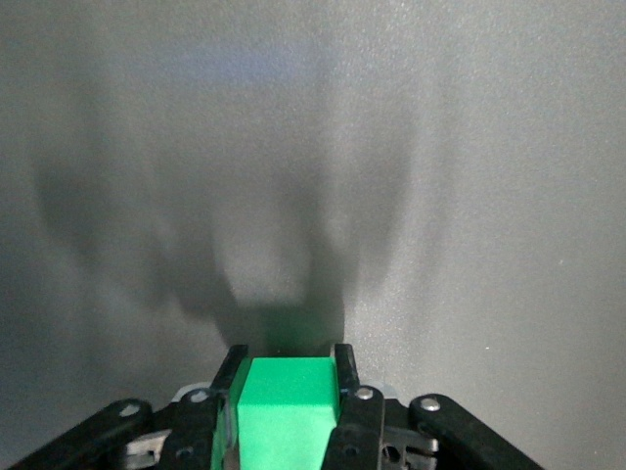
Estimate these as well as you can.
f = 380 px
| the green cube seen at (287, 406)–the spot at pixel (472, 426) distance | 2.1 in |
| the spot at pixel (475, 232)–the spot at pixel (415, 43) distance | 3.0 in |
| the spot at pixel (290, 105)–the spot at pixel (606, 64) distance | 4.5 in |
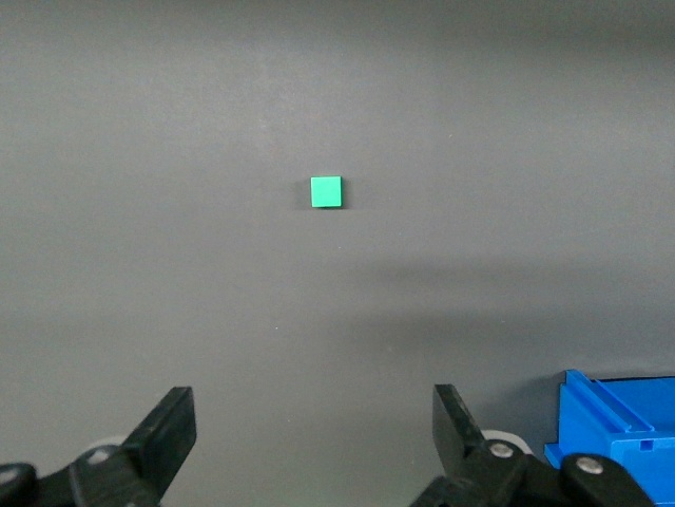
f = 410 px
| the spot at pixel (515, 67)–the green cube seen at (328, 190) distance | 10.6 in |
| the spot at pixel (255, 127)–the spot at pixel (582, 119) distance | 15.9 in |
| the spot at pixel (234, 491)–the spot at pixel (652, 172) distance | 28.7 in |
